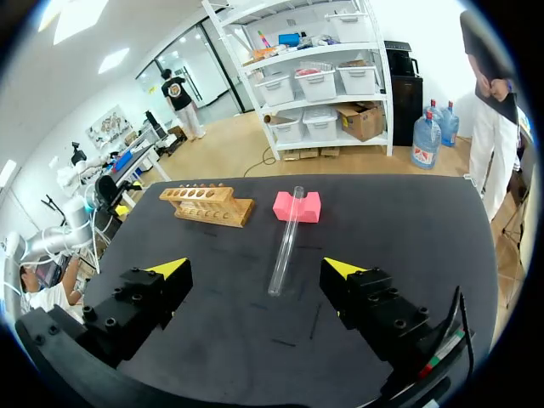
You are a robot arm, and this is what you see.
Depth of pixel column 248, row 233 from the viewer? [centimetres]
Looks like 36 cm.
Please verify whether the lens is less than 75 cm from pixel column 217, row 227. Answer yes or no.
Yes.
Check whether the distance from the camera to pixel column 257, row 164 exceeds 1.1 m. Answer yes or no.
Yes.
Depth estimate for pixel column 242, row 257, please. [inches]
Approximately 13 in.
